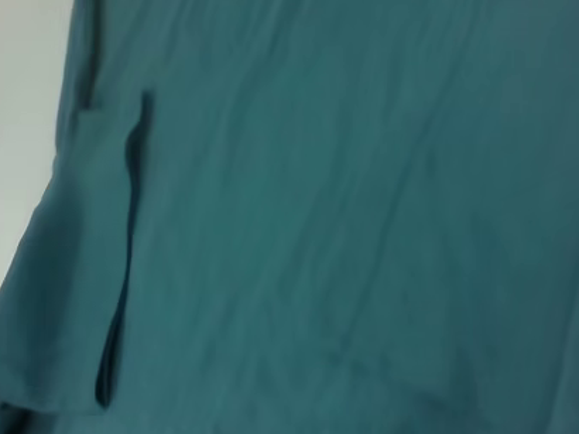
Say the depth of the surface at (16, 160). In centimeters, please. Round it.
68 centimeters
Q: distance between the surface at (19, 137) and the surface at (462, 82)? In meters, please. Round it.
0.49 meters
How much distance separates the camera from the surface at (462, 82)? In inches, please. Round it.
12 inches
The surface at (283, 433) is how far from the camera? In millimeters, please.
315 millimeters
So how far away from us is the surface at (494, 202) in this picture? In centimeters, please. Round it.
27 centimeters
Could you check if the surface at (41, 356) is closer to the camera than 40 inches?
Yes
